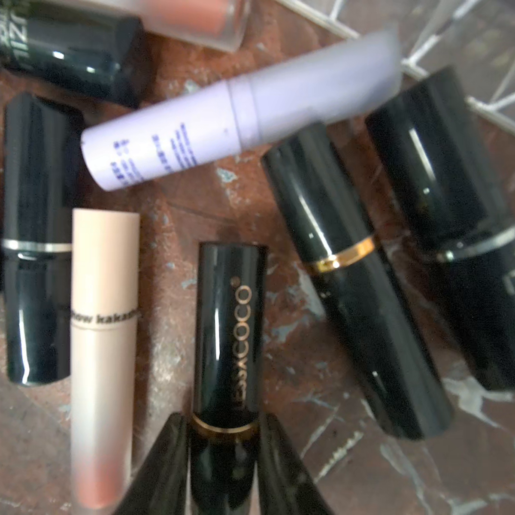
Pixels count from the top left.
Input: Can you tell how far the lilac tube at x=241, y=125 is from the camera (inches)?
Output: 2.9 in.
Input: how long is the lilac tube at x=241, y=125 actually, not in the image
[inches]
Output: 3.2 in.
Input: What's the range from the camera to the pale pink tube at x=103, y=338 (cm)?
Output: 8.2 cm.
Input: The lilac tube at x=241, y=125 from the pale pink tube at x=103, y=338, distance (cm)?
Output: 6.6 cm.
